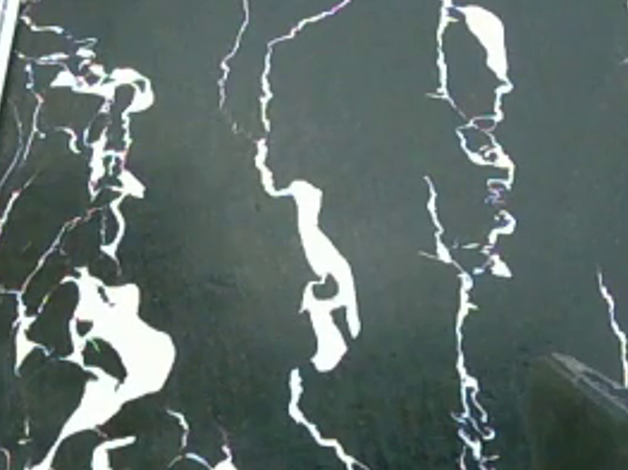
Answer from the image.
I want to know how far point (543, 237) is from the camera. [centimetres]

23.2 centimetres.

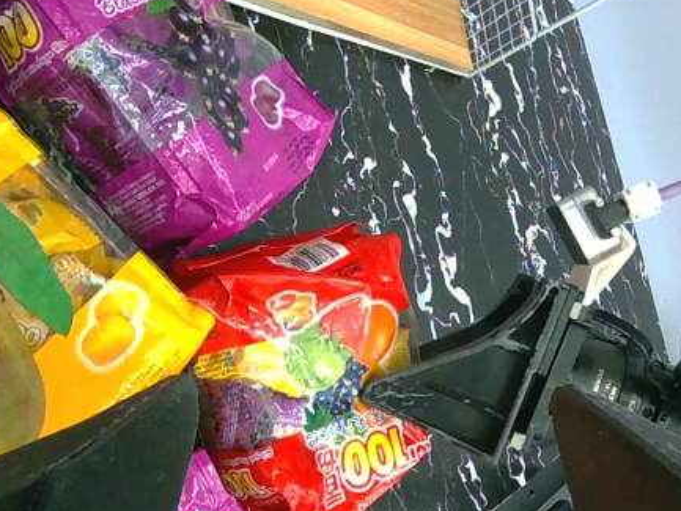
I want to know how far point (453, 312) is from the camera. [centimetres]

49.0 centimetres.

